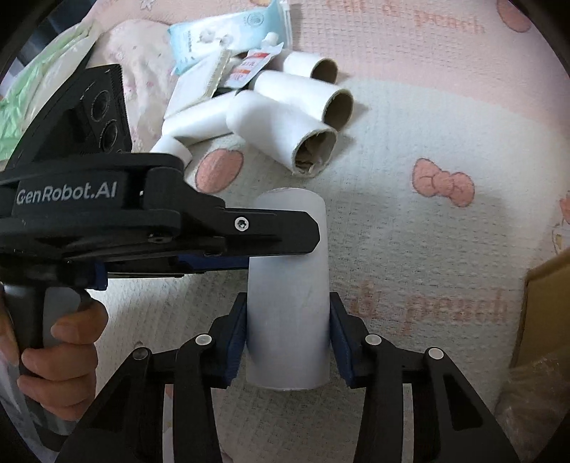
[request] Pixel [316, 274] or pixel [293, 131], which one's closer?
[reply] Pixel [316, 274].
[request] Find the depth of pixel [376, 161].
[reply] About 152 mm.
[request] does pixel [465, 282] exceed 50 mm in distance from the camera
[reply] Yes.
